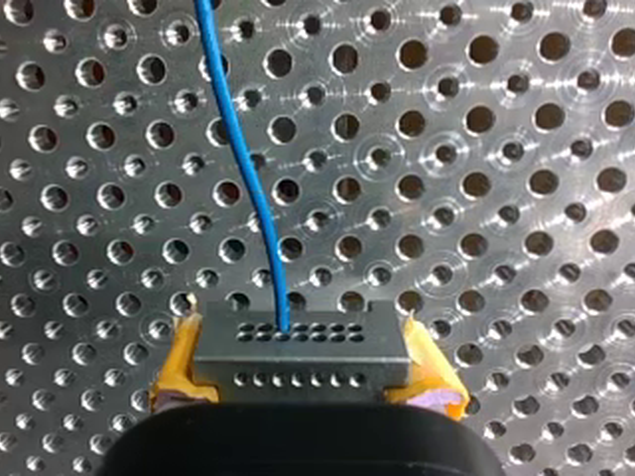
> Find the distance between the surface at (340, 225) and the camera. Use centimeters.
19.9 cm.
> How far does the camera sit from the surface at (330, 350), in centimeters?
11.5 cm.
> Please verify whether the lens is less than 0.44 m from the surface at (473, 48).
Yes.
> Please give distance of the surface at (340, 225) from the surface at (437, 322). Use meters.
0.050 m.
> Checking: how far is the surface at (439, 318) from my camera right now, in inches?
8.1 in.
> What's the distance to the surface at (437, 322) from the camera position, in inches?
8.3 in.
